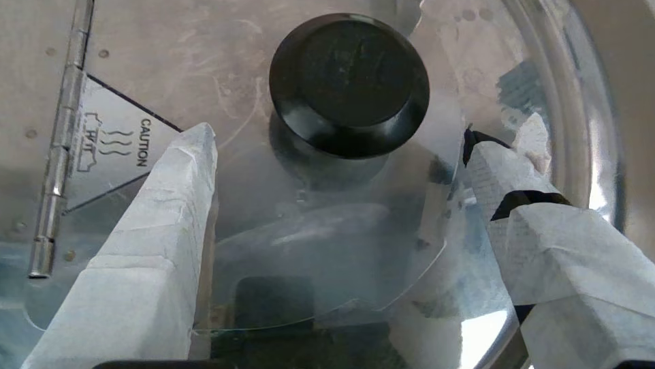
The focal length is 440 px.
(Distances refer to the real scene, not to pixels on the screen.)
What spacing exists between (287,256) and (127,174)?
0.137 ft

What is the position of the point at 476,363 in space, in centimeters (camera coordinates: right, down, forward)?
(3.2, 3.9, 9.7)

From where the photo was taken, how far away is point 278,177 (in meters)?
0.103

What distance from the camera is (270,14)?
0.114 meters

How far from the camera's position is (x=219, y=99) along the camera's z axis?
0.349ft

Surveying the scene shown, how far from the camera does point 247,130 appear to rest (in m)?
0.105

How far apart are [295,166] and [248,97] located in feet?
0.070

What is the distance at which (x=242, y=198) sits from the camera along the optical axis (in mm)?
101

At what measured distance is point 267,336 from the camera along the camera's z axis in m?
0.094

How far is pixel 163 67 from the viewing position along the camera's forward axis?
0.107 metres

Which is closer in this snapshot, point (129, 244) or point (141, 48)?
point (129, 244)

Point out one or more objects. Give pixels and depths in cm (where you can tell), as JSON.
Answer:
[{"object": "stainless lid", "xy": [250, 56], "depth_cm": 11.0}, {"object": "black knob", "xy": [349, 82]}]

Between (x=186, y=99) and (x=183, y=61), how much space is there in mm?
11

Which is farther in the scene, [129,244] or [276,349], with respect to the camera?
[276,349]

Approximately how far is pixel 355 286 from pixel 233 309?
0.027 m

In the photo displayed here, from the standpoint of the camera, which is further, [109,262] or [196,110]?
[196,110]

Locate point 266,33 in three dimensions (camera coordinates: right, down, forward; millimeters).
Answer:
(-16, -39, 112)

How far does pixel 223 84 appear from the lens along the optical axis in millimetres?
108
